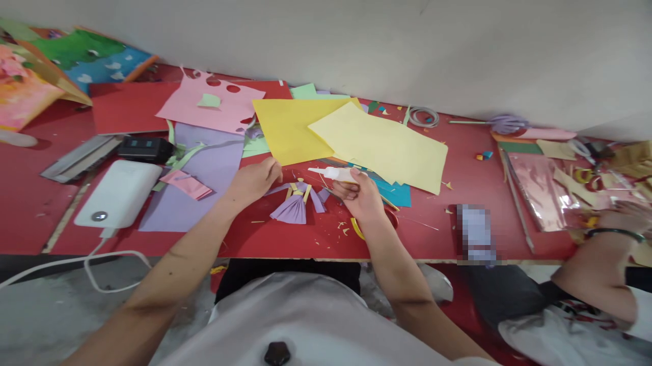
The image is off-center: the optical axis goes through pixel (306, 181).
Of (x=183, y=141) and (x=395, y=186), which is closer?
(x=183, y=141)

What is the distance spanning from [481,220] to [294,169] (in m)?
0.501

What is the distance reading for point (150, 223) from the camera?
284mm

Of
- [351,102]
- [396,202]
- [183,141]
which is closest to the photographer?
[183,141]

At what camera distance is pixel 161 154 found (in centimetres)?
29.9

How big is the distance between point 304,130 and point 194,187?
0.932 feet

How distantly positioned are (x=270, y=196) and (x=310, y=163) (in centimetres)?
13.1

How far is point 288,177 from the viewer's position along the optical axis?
34.8 cm

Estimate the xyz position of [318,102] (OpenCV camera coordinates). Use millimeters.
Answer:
(31, -271, 412)

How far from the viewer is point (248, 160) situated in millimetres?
349

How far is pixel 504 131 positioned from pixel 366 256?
0.676 m

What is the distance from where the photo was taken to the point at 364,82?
0.411 m

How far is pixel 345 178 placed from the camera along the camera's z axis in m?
0.263

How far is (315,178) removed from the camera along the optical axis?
35.8 cm

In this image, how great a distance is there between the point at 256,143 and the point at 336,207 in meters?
0.260

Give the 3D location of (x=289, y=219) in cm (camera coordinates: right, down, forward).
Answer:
(-3.0, 9.4, 29.4)

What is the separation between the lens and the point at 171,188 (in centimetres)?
31.0

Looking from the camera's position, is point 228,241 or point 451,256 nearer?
point 228,241

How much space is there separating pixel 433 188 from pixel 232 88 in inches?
23.06

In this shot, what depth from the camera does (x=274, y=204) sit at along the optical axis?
1.087 feet

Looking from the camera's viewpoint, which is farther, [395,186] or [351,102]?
[351,102]

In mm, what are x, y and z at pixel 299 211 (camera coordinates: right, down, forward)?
(-12, 77, 305)

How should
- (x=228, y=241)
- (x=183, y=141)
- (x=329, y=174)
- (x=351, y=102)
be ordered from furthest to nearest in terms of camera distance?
(x=351, y=102) > (x=183, y=141) > (x=228, y=241) > (x=329, y=174)
